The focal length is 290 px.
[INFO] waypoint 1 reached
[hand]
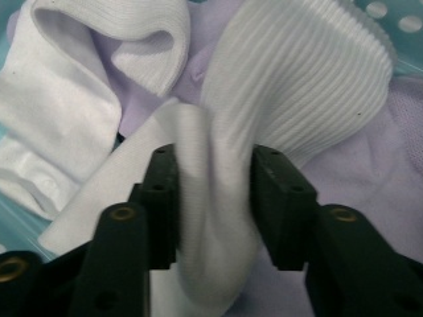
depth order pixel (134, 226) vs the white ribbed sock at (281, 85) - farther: white ribbed sock at (281, 85)
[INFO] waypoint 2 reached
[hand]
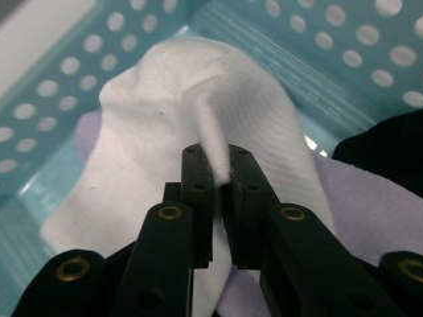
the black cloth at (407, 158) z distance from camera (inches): 4.6
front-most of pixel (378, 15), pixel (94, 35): pixel (378, 15)
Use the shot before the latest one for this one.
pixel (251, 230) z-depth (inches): 3.7
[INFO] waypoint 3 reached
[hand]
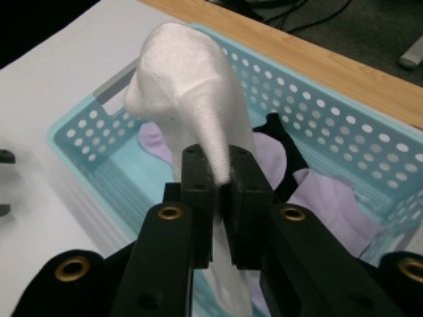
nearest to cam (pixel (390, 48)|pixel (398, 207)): pixel (398, 207)
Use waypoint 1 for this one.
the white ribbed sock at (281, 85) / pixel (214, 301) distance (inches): 3.1
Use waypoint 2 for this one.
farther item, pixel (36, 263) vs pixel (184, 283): pixel (36, 263)
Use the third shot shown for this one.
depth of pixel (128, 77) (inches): 11.8
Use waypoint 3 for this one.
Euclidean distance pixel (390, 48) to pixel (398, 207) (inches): 56.1
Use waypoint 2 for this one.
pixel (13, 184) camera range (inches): 5.8
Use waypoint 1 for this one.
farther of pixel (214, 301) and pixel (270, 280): pixel (270, 280)
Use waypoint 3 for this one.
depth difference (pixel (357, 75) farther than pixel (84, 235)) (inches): 3.9
